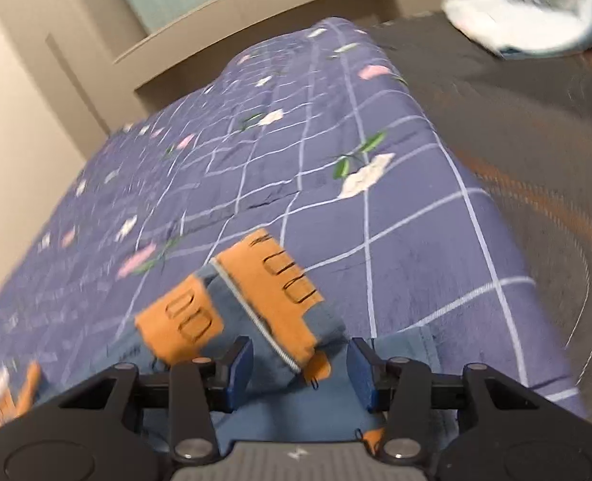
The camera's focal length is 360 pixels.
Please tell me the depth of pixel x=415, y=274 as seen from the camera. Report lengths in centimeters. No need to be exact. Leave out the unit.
18
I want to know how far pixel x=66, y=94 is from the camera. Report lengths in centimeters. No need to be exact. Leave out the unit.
155
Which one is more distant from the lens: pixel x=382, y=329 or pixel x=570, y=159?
pixel x=570, y=159
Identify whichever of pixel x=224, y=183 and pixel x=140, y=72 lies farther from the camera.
pixel x=140, y=72
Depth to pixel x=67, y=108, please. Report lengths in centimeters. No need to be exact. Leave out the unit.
160
